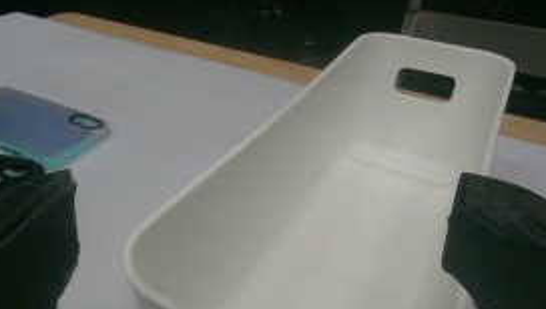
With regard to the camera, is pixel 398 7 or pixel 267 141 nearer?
pixel 267 141

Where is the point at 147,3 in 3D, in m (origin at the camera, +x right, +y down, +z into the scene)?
(-0.457, -0.550, 1.551)

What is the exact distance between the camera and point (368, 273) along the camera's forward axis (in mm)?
262

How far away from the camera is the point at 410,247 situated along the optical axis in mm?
283

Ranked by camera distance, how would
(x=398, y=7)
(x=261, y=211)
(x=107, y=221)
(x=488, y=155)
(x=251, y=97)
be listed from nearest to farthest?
(x=488, y=155) < (x=261, y=211) < (x=107, y=221) < (x=251, y=97) < (x=398, y=7)

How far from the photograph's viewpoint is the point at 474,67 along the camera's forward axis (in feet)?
1.04

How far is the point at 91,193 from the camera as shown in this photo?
29.7 cm

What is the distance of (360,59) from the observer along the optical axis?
0.33 m

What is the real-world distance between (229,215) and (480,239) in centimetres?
12.4

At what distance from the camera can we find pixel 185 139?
1.212ft

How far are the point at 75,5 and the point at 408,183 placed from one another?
5.005ft

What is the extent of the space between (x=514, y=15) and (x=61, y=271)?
1959mm

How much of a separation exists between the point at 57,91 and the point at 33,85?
0.108 feet

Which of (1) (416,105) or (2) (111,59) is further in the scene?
(2) (111,59)

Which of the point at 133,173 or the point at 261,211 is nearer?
the point at 261,211

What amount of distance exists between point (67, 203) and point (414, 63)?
297mm

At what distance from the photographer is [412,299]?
0.25m

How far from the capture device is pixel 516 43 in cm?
156.2

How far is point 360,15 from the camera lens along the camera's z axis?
1.71 m

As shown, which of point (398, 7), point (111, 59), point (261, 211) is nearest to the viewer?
point (261, 211)

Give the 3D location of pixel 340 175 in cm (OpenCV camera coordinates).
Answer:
(4.9, 1.6, 33.8)

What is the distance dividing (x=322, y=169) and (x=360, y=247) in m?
0.07

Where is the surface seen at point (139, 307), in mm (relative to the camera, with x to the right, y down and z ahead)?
(-41, 48, 129)
